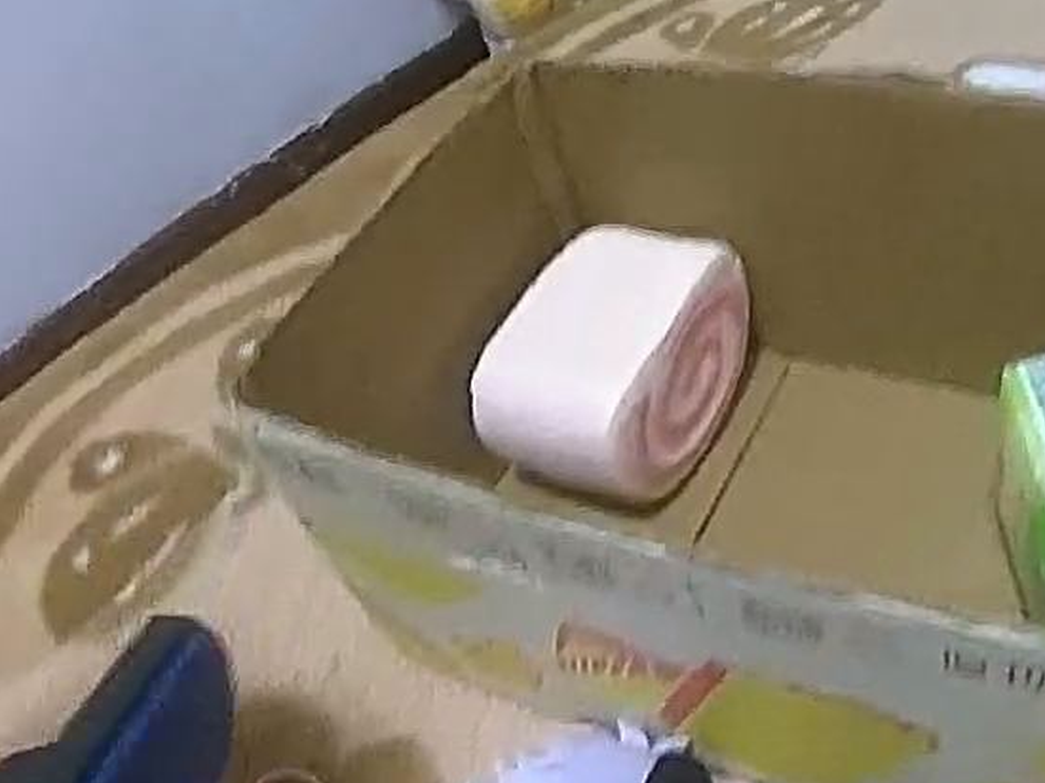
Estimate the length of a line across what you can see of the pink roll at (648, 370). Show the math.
True span ≈ 7.1 cm
Edges: (510, 311), (732, 406)
Span in pixels = √((732 - 510)² + (406 - 311)²) = 241 px
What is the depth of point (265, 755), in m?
0.300
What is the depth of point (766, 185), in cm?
32.9
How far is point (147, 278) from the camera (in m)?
1.220
